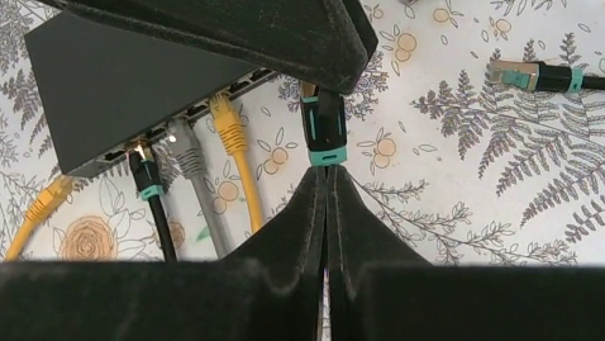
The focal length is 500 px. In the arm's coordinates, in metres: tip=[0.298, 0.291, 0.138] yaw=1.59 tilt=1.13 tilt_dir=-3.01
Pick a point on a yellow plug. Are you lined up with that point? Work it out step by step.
Yellow plug: pixel (55, 194)
Going straight down, the gripper lands at: (387, 205)
Gap right in the image ≈ -0.202 m
Gap up in the image ≈ 0.009 m
Image right, in the arm's axes = (cos(yaw), sin(yaw)) = (cos(1.59), sin(1.59)) = (-0.019, 1.000)
Image up, in the arm's axes = (-sin(yaw), cos(yaw)) = (-1.000, -0.019)
Move = gap right × image right + gap up × image up = -0.202 × (-0.019, 1.000) + 0.009 × (-1.000, -0.019) = (-0.005, -0.202) m
Target = tip + move = (0.298, 0.291) + (-0.005, -0.202) = (0.293, 0.089) m
Length of the move = √((-0.005)² + (-0.202)²) = 0.202 m
Lined up (within 0.02 m)? 0.202 ≥ 0.02, so no
